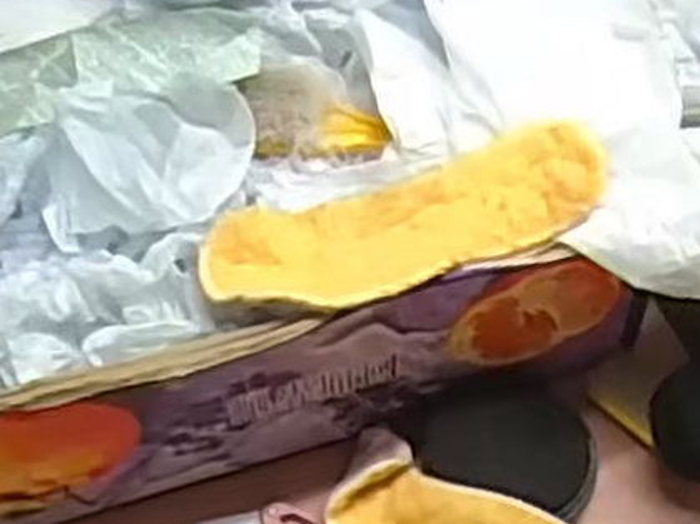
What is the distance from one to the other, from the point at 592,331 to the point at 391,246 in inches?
5.82

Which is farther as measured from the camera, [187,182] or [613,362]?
[613,362]

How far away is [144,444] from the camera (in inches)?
25.54

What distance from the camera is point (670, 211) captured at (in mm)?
598

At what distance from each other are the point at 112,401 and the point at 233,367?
59 millimetres

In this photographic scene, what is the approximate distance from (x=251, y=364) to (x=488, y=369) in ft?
0.475

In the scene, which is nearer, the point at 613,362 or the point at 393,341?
the point at 393,341

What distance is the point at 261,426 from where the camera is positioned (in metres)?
0.672

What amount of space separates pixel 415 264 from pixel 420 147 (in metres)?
0.089

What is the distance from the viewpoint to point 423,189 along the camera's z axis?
623mm

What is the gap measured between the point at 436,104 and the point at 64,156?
192 mm

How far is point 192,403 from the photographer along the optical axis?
24.99 inches

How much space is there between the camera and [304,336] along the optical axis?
23.90 inches

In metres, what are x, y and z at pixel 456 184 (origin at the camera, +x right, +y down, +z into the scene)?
(0.053, -0.038, 0.623)

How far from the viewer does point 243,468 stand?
70.2 centimetres

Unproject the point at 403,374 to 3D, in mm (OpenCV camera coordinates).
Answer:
(29, 61, 670)

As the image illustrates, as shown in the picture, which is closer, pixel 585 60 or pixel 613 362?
pixel 585 60

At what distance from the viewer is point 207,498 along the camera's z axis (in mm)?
696

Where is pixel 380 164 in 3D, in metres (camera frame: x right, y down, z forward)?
(0.016, -0.051, 0.667)

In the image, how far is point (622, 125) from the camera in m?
0.627

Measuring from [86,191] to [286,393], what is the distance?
14.4 centimetres
